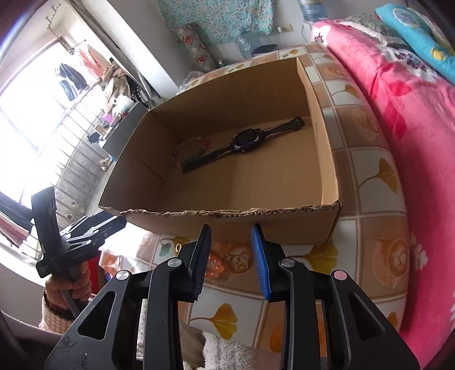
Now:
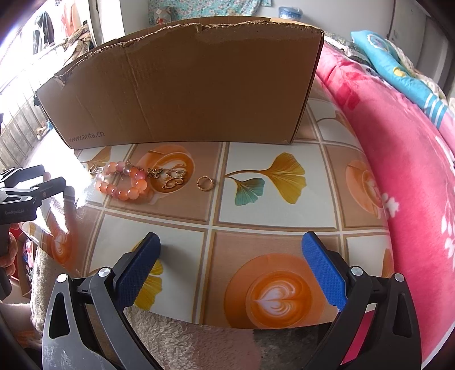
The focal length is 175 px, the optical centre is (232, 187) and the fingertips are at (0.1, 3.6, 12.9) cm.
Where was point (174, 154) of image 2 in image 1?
[239, 242]
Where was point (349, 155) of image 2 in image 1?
[384, 225]
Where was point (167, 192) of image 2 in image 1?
[238, 273]
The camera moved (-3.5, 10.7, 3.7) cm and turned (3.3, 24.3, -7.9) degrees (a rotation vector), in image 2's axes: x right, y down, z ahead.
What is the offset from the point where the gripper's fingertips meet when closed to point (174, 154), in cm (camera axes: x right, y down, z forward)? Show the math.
In image 1: (239, 242)
Lens distortion: small
With the camera's turn undone = (239, 242) rotated by (-3.3, -24.3, 7.9) degrees = (151, 254)
Shift in y = 254 - 154 = 100 px
Pixels from centre = 254 - 187 = 67 px
Depth = (focal length * move down - pixels from centre * move ahead) / shift = (175 * 10.7 - 67 * 3.7) / 100 = (1872.5 - 247.9) / 100 = 1624.6 / 100 = 16.2 cm
Right of the camera: about -5.7 cm
Down from the camera: about -3.2 cm
Offset = (right, down, depth) - fingertips = (-5.7, -3.2, 16.2) - (0.1, 3.6, 12.9) = (-5.8, -6.8, 3.3) cm
Between the fingers? no
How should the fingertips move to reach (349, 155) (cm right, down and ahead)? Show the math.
In image 1: (384, 225)
Lens distortion: too large to triangulate
Depth: about 15.8 cm
Right of the camera: about 12.7 cm
Down from the camera: about -3.5 cm
Offset = (right, down, depth) - fingertips = (12.7, -3.5, 15.8) - (0.1, 3.6, 12.9) = (12.6, -7.1, 2.9) cm
Between the fingers? no
